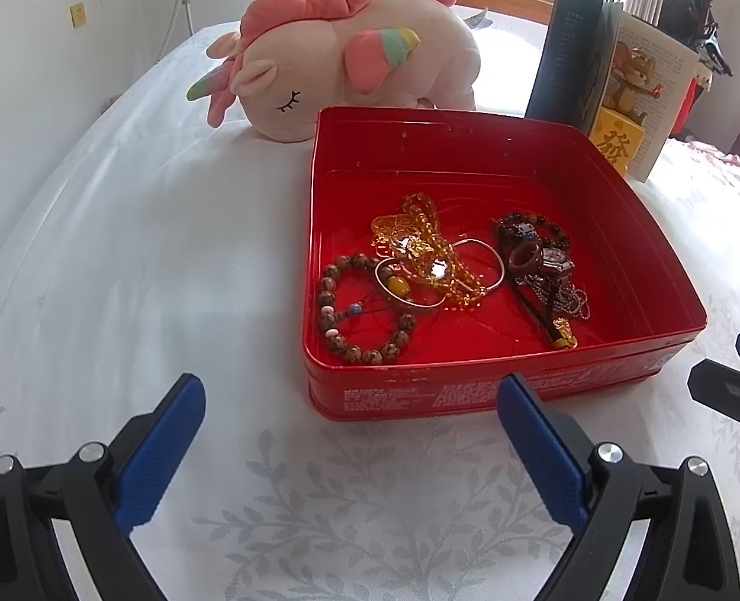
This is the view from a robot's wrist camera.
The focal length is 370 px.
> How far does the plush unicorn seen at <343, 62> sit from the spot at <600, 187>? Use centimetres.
25.8 cm
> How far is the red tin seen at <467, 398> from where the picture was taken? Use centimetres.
17.3 cm
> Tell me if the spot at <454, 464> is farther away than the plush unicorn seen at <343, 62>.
no
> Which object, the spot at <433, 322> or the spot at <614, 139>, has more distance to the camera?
the spot at <614, 139>
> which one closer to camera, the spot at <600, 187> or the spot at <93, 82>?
the spot at <600, 187>
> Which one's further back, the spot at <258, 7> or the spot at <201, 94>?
the spot at <201, 94>
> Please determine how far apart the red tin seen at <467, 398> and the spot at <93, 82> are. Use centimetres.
154.3 cm
